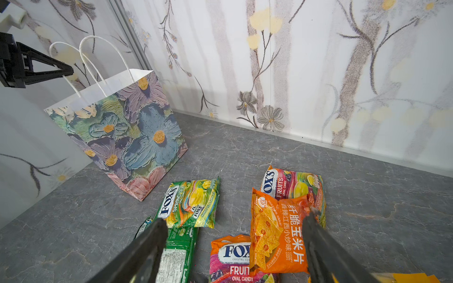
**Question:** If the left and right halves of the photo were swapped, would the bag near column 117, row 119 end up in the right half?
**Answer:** Yes.

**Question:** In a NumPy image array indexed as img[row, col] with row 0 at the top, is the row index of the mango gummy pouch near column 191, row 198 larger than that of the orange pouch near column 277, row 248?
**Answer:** No.

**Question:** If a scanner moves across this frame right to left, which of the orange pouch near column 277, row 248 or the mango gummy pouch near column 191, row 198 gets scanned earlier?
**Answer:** The orange pouch.

